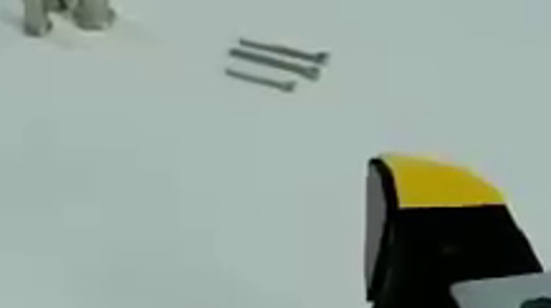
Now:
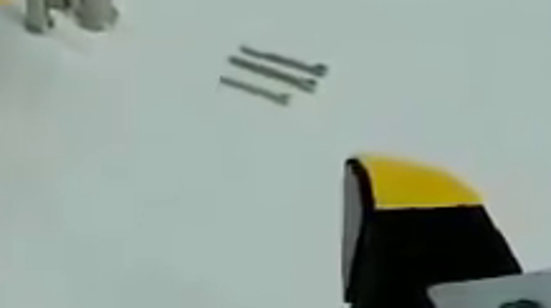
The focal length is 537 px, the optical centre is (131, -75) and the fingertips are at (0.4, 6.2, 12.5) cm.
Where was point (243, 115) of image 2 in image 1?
[246, 104]
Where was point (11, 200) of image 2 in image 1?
out of view
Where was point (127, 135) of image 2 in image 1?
[133, 127]
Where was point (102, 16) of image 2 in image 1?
[99, 16]
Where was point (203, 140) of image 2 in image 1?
[210, 129]
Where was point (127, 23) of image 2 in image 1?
[125, 22]
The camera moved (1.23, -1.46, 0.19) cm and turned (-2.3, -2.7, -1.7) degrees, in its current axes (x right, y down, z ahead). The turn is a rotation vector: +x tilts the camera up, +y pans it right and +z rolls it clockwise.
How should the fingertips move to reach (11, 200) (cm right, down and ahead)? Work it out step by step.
Match in image 1: out of view, so can't triangulate
Depth: about 20.5 cm
Right of the camera: about -5.2 cm
Down from the camera: about 11.8 cm
Offset = (right, down, depth) - fingertips = (-5.2, 11.8, 20.5) - (0.4, 6.2, 12.5) = (-5.6, 5.6, 8.0) cm
Between the fingers? no
